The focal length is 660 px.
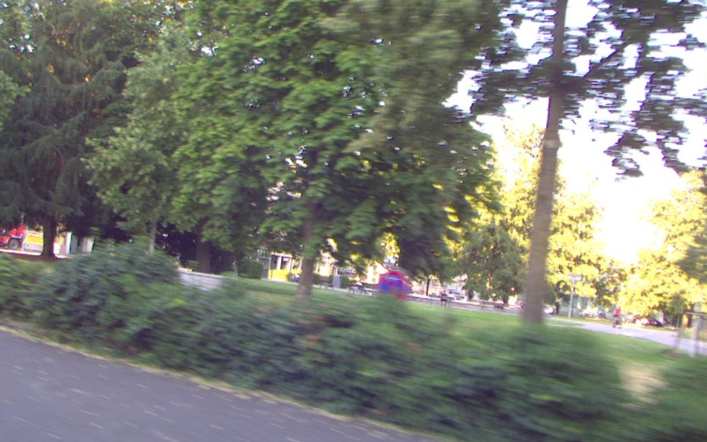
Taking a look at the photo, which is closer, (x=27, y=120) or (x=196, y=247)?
(x=27, y=120)

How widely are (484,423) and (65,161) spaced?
27985mm

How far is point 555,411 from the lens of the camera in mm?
5890

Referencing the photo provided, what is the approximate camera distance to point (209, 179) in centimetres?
1931

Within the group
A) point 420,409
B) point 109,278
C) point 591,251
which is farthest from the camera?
point 591,251

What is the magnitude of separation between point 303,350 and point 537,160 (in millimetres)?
5742

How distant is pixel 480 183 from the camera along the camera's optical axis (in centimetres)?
1786

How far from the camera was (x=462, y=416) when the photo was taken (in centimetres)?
614

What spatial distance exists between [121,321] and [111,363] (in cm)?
70

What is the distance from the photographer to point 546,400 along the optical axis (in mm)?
5816

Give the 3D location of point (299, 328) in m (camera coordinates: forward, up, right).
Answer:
(7.66, -1.21, -0.64)

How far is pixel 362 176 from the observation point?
689 inches

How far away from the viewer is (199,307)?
7819 millimetres

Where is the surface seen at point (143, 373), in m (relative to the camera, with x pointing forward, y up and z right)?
(7.33, -1.68, -2.41)

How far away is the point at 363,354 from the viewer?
673 centimetres

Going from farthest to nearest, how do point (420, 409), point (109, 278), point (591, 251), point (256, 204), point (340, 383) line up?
point (591, 251) → point (256, 204) → point (109, 278) → point (340, 383) → point (420, 409)

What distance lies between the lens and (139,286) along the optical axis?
8.37 metres

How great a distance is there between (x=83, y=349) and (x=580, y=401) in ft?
19.8

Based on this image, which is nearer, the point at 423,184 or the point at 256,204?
the point at 423,184

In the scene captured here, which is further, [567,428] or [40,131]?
[40,131]

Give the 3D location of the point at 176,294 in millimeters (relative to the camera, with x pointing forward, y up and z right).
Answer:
(8089, -883, -2224)

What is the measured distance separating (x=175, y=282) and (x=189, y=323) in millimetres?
1619

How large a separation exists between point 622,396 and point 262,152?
42.2 ft
